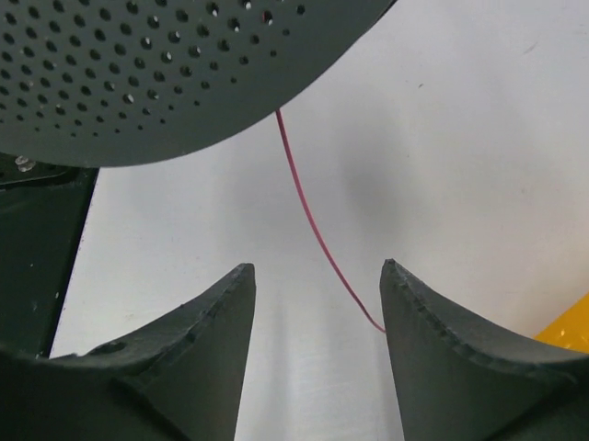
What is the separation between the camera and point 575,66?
0.335 meters

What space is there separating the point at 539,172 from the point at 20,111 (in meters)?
0.294

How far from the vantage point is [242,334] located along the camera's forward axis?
0.126 metres

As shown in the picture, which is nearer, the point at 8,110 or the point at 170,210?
the point at 8,110

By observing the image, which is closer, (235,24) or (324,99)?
(235,24)

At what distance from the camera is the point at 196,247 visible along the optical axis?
0.869ft

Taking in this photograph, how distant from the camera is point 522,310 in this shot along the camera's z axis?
0.213m

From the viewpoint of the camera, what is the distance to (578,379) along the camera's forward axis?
0.130 ft

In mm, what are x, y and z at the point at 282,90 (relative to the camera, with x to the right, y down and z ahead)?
(-2, -26, 79)

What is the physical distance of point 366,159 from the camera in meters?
0.295

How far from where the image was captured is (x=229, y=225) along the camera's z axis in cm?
27.2

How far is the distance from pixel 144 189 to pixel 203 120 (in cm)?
23.4

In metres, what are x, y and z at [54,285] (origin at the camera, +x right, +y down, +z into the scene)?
(-0.151, 0.041, 0.260)

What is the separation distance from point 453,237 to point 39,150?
220 mm

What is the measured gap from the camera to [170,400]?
2.67 inches

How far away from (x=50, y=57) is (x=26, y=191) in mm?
278

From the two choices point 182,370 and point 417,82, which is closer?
point 182,370
